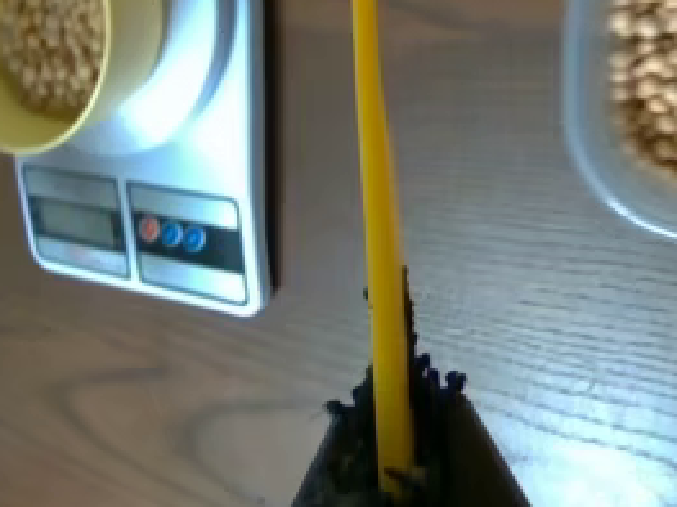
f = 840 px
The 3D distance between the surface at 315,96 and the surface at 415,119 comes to 5cm.
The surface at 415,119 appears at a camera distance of 35cm.
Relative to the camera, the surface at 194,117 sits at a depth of 37cm.
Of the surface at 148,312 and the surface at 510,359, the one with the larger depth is the surface at 148,312.
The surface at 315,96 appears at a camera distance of 37cm.
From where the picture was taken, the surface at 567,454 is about 36cm away.
